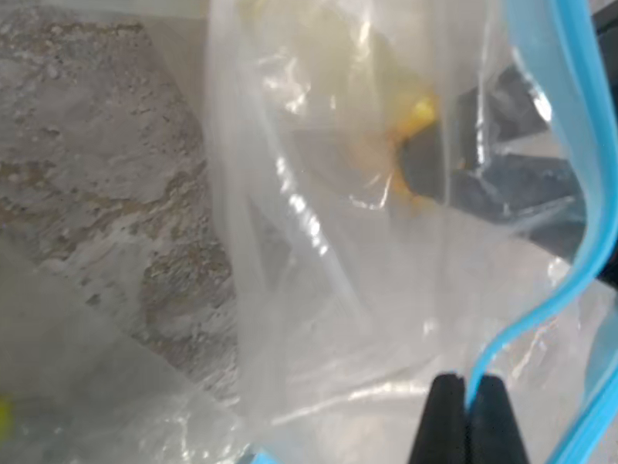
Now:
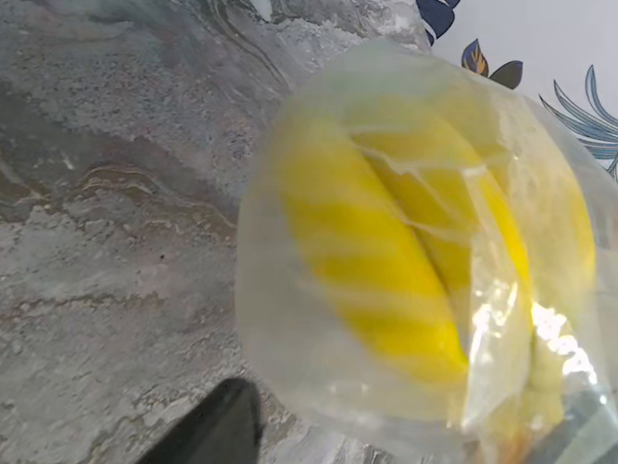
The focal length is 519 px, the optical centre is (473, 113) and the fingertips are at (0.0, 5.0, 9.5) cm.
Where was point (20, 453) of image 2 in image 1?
[75, 182]
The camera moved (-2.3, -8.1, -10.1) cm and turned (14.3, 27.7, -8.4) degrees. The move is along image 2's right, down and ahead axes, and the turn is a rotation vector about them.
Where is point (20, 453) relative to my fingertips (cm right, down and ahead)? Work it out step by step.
In image 1: (75, 182)
Lens distortion: small
Without the rotation = (75, 182) rotated by (-14.3, -27.7, 8.4) degrees = (-774, 305)
Disparity in x = -774 - 20 = -794 px
Pixels from centre = -774 - 473 = -1247 px
Depth = (focal length * move right - pixels from centre * move ahead) / disparity = (519 * (-2.3) - (-1247) * (-10.1)) / (-794) = (-1193.7 - 12594.7) / (-794) = -13788.4 / (-794) = 17.4 cm
Right of the camera: about -15.2 cm
Down from the camera: about 10.7 cm
From the fingertips = (right, down, depth) - fingertips = (-15.2, 10.7, 17.4) - (0.0, 5.0, 9.5) = (-15.2, 5.7, 7.9) cm
Would closing now pinch that exact spot? no
